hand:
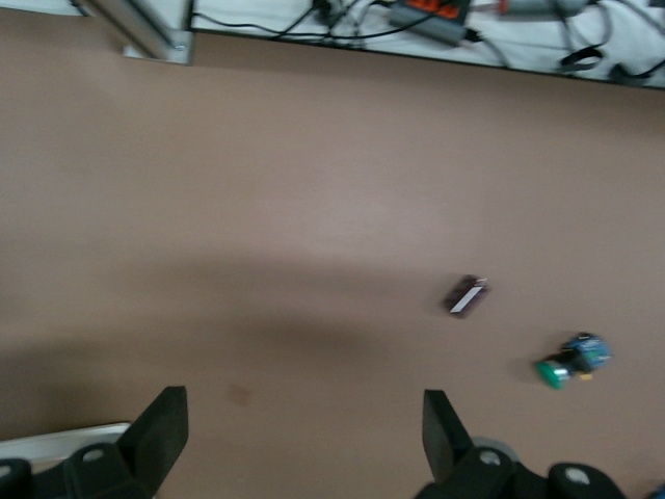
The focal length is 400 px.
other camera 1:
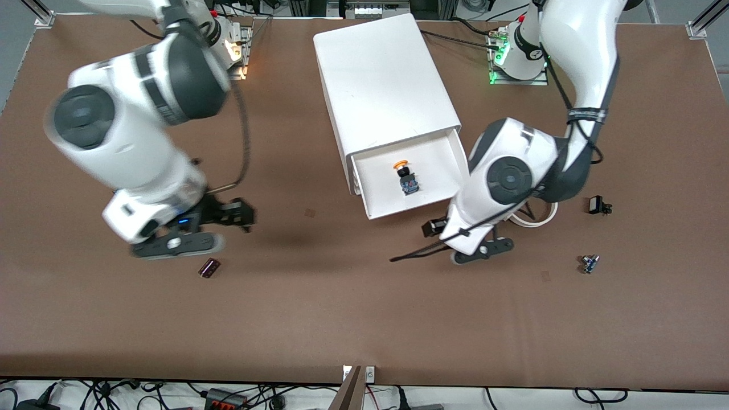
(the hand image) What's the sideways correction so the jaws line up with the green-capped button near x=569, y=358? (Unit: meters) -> 0.300 m right.
